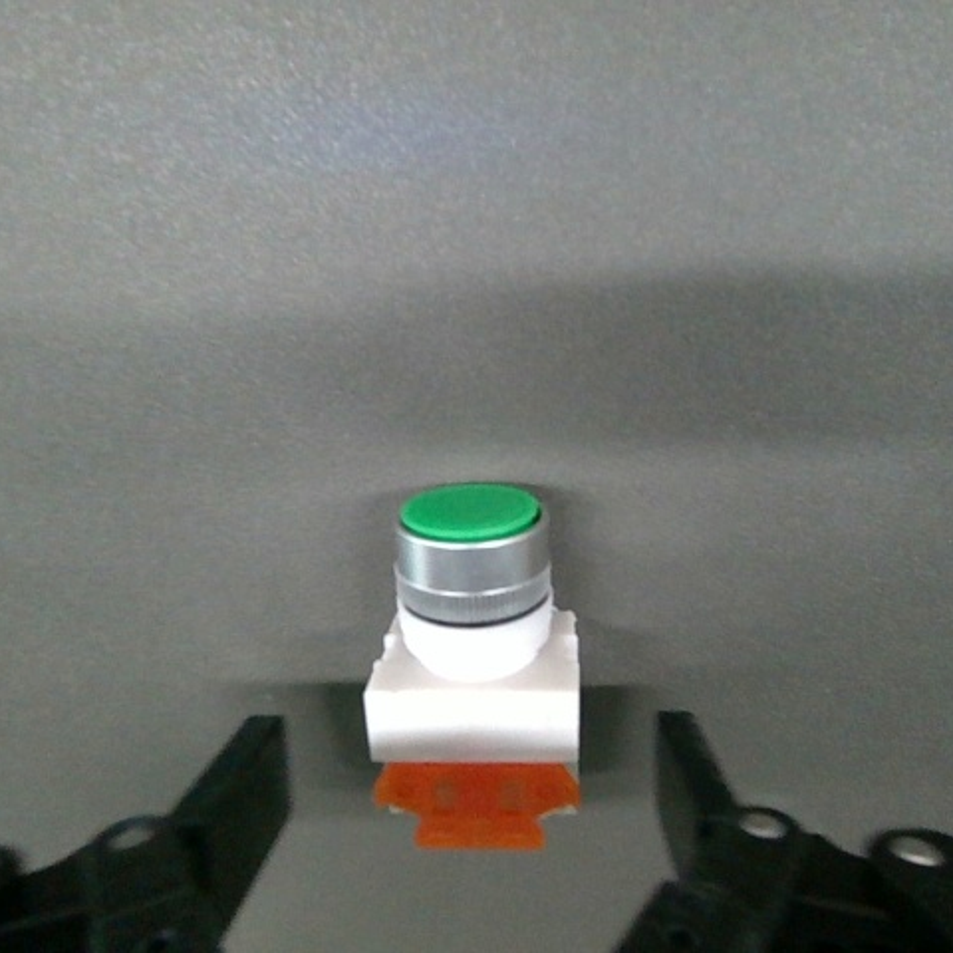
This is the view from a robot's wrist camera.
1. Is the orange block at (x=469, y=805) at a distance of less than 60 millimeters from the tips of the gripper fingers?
yes
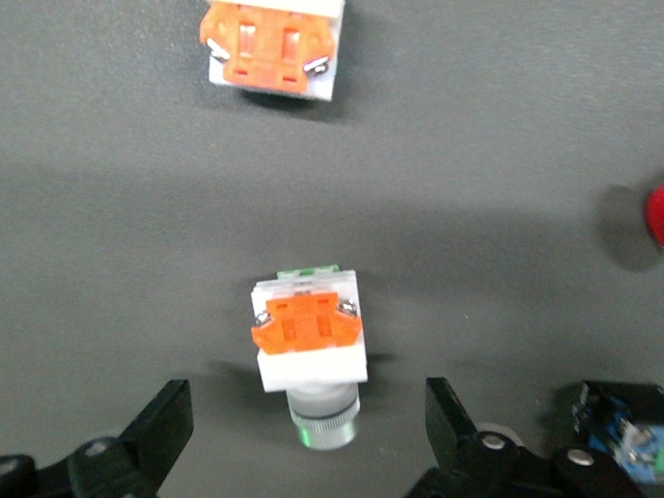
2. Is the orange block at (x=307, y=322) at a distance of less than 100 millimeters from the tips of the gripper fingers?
yes
